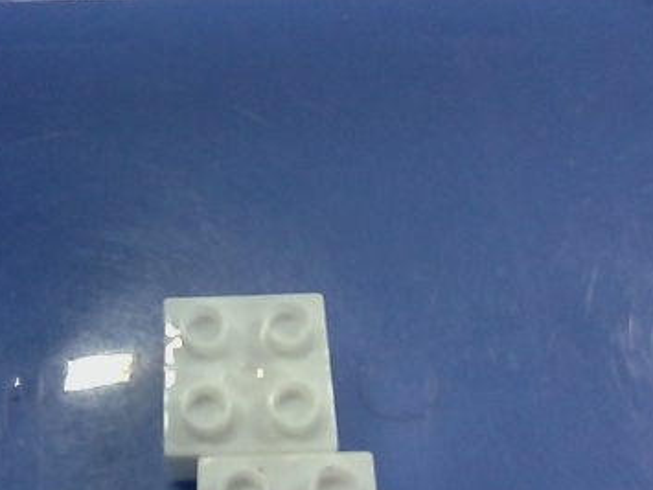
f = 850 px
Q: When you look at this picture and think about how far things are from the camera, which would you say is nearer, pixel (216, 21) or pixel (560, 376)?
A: pixel (560, 376)
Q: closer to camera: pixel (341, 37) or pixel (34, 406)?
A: pixel (34, 406)
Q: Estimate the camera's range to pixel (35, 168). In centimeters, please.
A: 19.9
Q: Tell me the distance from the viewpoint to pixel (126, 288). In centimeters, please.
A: 18.6
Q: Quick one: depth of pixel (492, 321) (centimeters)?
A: 19.1
